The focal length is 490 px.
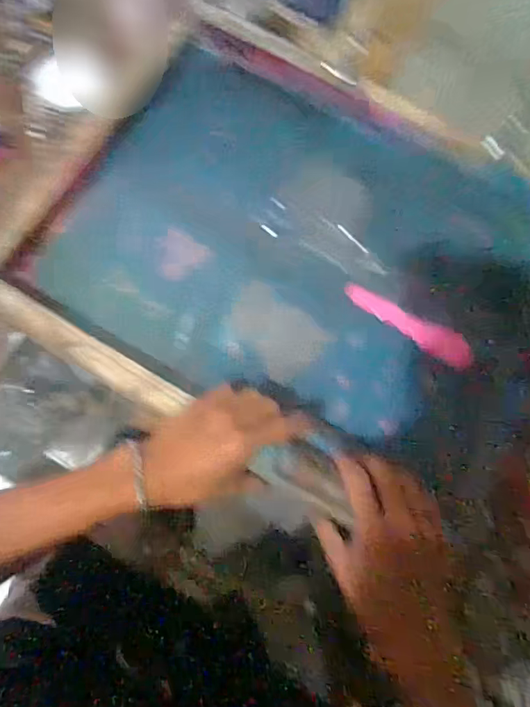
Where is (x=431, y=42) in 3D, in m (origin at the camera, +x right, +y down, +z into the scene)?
(0.194, -0.384, 0.638)

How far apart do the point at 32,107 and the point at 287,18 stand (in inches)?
17.03

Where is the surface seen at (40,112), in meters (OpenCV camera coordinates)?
(-0.270, -0.288, 0.537)

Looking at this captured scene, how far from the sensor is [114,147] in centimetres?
52.2

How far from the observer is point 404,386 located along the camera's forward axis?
1.755 ft

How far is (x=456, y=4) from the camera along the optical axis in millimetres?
611

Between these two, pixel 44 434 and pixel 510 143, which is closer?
pixel 510 143

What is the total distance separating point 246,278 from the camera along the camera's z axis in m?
0.55

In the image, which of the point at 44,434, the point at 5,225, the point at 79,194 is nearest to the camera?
the point at 5,225

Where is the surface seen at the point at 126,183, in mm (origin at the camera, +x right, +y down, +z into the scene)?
(-162, -195, 532)

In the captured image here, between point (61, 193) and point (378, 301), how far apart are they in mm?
363

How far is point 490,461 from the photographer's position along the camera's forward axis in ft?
1.80

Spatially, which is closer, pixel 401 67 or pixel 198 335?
pixel 198 335

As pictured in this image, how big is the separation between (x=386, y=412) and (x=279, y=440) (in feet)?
0.46

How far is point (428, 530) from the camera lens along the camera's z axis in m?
0.52

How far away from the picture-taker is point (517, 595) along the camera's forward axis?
20.40 inches

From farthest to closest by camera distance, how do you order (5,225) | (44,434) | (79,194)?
(44,434)
(79,194)
(5,225)

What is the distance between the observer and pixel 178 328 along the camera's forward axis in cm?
51.3

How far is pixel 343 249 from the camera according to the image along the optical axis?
1.858 ft

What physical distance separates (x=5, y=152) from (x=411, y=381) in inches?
19.57

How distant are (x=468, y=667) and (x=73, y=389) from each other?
0.64m

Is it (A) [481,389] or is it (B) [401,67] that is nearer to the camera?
(A) [481,389]

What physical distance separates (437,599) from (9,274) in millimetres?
525
